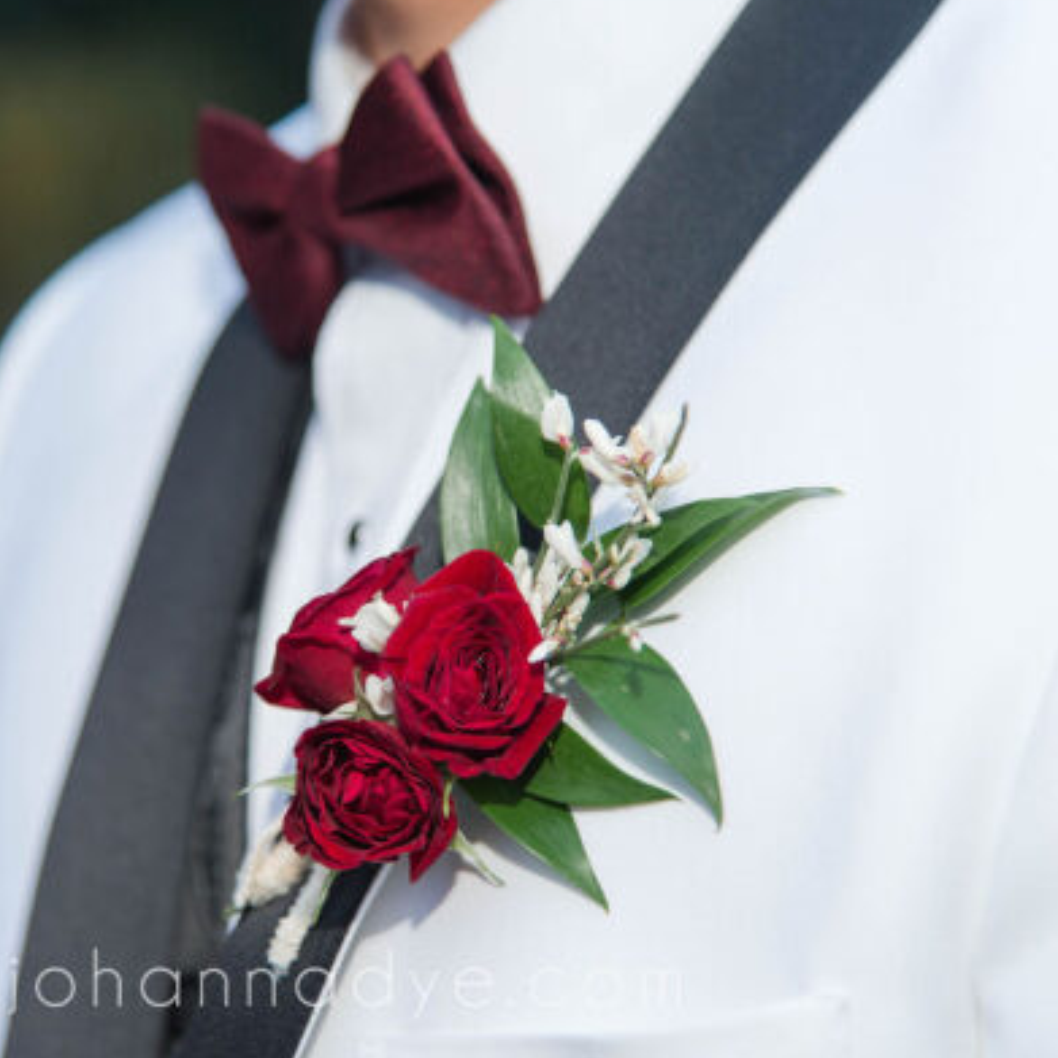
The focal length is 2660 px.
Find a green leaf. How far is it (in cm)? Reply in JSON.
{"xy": [704, 539], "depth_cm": 55.4}
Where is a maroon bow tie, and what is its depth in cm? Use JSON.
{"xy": [372, 204], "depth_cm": 65.3}
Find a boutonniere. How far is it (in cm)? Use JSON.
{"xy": [496, 656], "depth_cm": 55.1}
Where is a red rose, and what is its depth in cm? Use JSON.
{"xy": [472, 672], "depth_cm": 54.9}
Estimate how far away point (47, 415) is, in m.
0.802
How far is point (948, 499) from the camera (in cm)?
53.5
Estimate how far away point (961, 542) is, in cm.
53.0
